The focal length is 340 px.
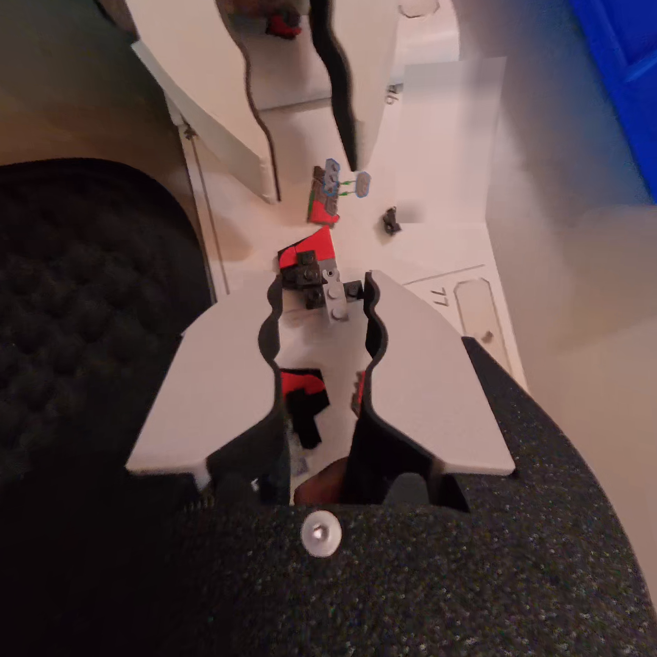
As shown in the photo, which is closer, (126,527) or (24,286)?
(126,527)

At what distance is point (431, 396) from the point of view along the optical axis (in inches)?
3.05

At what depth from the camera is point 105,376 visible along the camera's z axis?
13.2 cm

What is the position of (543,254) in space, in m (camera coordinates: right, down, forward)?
(0.100, -0.036, 0.158)

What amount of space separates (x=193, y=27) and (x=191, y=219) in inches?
3.10

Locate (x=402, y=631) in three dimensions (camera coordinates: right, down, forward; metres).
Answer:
(0.009, 0.036, 0.045)

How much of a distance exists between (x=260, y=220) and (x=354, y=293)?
0.054 metres

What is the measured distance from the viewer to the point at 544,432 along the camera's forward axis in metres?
0.071

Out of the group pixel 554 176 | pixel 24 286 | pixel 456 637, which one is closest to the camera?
pixel 456 637

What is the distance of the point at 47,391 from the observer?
0.130 m

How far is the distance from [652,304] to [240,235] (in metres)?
0.195

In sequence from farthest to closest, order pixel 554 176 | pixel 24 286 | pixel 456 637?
pixel 554 176, pixel 24 286, pixel 456 637

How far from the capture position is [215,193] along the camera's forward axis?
146mm

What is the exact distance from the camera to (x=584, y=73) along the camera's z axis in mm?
154

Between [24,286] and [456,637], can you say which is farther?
[24,286]

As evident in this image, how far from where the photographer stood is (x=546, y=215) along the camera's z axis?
15.7 centimetres

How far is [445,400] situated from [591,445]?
0.134 m

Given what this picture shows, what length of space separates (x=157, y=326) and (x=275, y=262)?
2.13 inches

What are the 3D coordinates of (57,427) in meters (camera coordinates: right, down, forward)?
(-0.102, 0.035, 0.131)

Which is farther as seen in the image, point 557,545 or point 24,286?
point 24,286

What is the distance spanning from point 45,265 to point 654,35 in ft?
0.790

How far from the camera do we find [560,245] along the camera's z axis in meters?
0.158

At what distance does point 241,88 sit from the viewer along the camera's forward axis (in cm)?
8.9
